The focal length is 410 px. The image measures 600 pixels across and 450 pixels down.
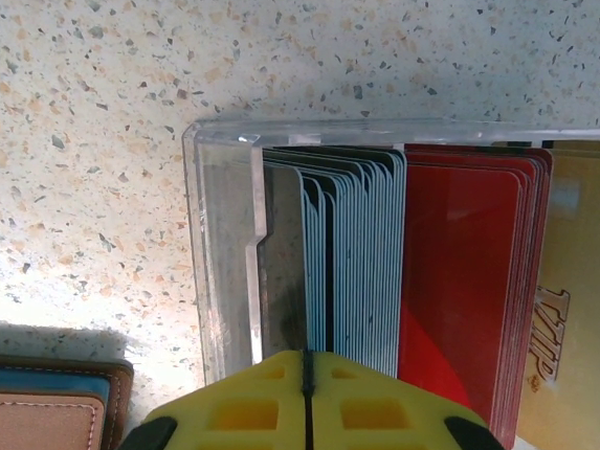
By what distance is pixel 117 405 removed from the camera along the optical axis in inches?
5.78

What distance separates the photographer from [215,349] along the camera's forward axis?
0.154 metres

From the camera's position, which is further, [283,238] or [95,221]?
[95,221]

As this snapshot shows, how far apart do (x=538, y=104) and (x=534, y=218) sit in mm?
89

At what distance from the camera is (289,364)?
0.269ft

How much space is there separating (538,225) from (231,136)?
0.293 ft

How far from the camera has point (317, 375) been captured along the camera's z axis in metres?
0.077

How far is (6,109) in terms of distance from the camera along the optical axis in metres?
0.120

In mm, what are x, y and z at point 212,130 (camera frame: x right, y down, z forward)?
(-29, -31, 134)

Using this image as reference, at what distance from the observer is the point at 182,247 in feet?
0.466

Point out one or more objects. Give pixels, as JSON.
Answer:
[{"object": "gold card", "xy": [583, 311]}, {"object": "clear plastic rectangular box", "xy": [222, 238]}]

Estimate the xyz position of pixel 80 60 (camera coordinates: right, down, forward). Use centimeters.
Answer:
(-6.6, -4.9, 12.1)

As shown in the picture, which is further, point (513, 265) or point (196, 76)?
point (196, 76)

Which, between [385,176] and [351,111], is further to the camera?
[351,111]

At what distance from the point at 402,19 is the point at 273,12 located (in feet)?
0.146

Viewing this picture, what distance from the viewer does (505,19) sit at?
146mm

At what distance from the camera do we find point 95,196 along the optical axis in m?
0.132

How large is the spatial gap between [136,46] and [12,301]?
0.092 m
